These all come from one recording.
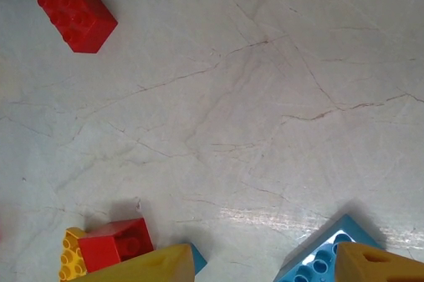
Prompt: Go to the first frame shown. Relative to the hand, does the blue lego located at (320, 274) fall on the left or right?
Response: Easy: right.

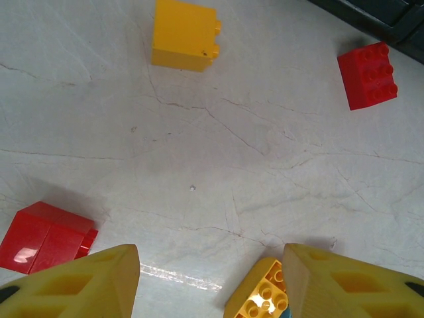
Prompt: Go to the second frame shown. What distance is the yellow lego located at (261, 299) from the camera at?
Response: Its depth is about 19.2 centimetres.

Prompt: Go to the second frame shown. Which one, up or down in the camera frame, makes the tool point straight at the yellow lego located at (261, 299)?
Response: Move the hand down.

